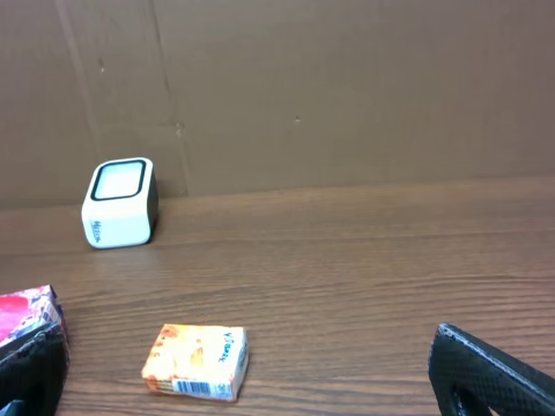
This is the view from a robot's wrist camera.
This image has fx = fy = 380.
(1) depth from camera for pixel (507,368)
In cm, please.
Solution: 7.3 centimeters
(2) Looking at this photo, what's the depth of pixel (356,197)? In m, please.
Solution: 0.600 meters
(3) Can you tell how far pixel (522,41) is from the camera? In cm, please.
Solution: 54.6 centimeters
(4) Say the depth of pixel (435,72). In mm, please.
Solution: 563 millimeters
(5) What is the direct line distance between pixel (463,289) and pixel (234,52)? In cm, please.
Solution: 42.8 centimeters
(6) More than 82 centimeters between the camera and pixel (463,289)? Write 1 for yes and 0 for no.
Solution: 0
